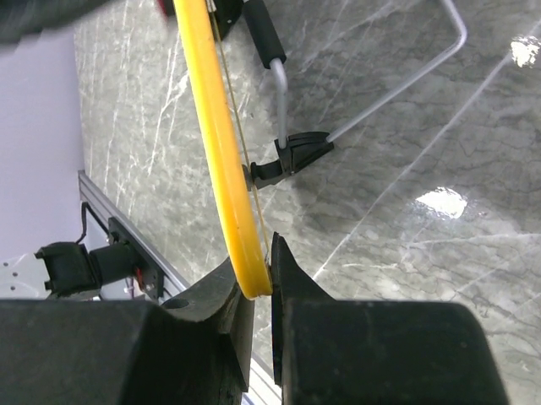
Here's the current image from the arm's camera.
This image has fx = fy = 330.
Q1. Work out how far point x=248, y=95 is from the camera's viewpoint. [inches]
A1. about 11.9 inches

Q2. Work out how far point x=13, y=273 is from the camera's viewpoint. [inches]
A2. about 17.3 inches

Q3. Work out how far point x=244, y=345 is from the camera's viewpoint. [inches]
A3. about 3.1 inches

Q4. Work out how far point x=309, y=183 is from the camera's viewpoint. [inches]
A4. about 10.6 inches

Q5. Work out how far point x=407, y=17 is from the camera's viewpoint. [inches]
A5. about 7.6 inches

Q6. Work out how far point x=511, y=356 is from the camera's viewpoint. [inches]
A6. about 7.4 inches

